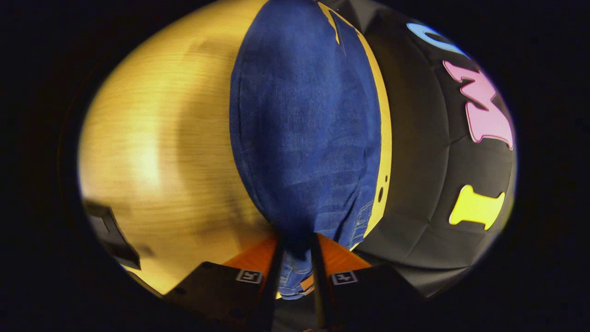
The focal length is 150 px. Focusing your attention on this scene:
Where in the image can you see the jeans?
[304,115]

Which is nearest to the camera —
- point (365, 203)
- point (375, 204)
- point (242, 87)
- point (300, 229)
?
point (242, 87)

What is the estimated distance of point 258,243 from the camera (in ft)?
0.352

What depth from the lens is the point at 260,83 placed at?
0.081 m

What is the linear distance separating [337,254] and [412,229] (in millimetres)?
506

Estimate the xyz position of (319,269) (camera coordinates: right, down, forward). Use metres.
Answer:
(0.016, 0.075, 0.076)

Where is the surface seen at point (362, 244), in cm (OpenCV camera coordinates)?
(31.6, 40.0, 56.1)

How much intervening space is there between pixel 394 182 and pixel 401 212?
0.444 ft

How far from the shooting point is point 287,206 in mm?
109

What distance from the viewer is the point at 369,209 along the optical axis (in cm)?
29.4

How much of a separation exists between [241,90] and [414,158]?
0.545m

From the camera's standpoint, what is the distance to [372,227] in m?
0.414

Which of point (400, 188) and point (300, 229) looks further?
point (400, 188)

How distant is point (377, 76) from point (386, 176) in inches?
16.56

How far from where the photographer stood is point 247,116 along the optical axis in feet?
0.283

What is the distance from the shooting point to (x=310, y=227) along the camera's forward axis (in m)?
0.125

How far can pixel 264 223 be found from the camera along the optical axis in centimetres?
12.0

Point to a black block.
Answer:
(109,235)
